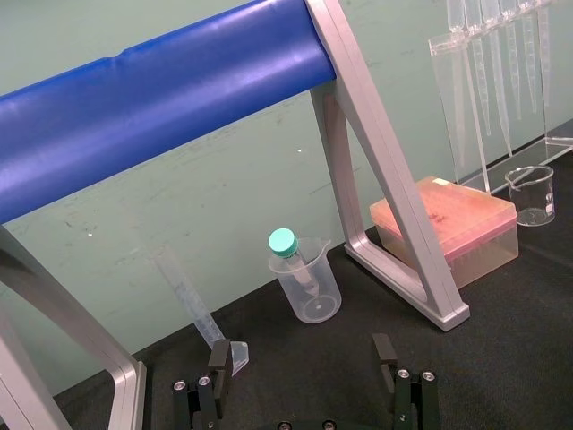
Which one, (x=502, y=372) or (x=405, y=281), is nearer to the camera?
(x=502, y=372)

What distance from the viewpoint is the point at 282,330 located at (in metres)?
0.35

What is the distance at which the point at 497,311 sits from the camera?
0.28m

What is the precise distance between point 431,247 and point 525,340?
9.0 centimetres

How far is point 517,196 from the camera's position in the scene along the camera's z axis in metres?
0.33

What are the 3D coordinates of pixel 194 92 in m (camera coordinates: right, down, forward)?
(-0.061, -0.079, 0.229)

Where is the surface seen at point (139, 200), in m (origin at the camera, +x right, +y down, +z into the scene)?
(-0.260, -0.026, 0.614)

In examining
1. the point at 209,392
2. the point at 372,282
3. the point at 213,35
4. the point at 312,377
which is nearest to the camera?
the point at 209,392

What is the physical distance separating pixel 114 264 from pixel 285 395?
0.48m

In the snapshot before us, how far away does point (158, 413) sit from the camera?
32.9 centimetres

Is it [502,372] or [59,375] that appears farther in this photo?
[59,375]

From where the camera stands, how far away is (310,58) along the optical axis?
0.781 ft

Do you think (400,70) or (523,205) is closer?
(523,205)

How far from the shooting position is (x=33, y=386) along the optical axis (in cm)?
23.4

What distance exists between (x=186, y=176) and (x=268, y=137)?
0.16 metres

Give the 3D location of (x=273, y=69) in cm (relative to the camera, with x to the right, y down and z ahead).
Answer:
(-1.1, -9.7, 23.6)

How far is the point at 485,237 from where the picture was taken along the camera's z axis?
0.961 ft

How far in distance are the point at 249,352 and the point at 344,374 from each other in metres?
0.10

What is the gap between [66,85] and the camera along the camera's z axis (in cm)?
21.5

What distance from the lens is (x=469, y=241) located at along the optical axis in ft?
0.95

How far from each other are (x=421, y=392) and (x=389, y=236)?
0.787 feet

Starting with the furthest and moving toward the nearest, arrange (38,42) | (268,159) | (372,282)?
(268,159) → (38,42) → (372,282)

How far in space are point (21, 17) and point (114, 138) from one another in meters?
0.44
